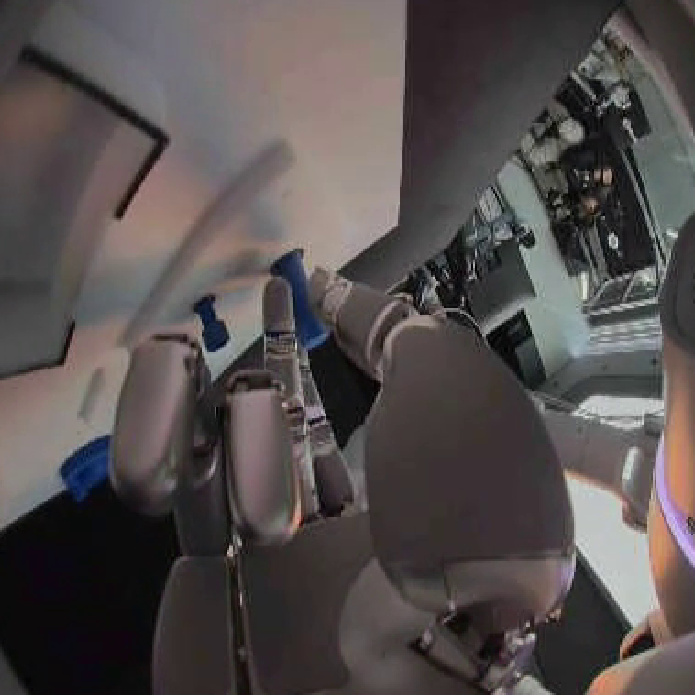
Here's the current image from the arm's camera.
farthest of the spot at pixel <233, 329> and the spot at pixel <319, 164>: The spot at pixel <233, 329>
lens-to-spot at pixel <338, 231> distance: 162 mm
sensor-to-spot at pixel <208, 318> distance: 115 mm
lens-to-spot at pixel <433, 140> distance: 132 mm
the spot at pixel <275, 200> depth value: 98 mm
